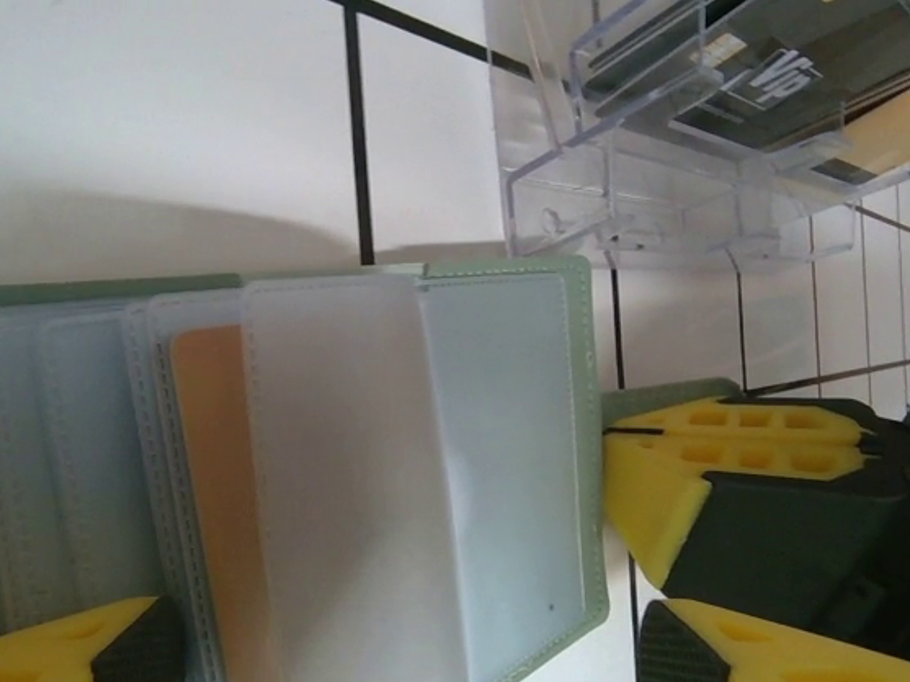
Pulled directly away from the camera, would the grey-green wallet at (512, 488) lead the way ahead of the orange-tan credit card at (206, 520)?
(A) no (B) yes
(B)
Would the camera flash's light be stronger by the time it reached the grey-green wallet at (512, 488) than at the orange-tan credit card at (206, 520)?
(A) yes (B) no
(B)
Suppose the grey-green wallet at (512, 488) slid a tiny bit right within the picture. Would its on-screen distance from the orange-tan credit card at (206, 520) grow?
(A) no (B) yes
(B)
